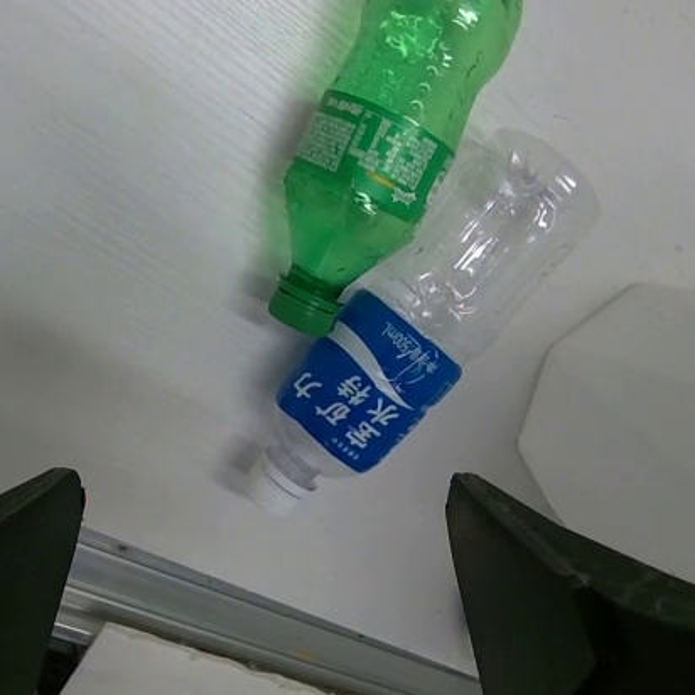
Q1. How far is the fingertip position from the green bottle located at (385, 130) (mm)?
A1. 169 millimeters

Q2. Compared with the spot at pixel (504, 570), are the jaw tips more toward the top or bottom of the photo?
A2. Top

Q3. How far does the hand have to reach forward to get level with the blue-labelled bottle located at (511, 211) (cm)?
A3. 16.9 centimeters

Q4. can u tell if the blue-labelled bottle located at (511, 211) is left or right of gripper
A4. Right

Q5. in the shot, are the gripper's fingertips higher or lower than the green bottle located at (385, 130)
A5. Lower

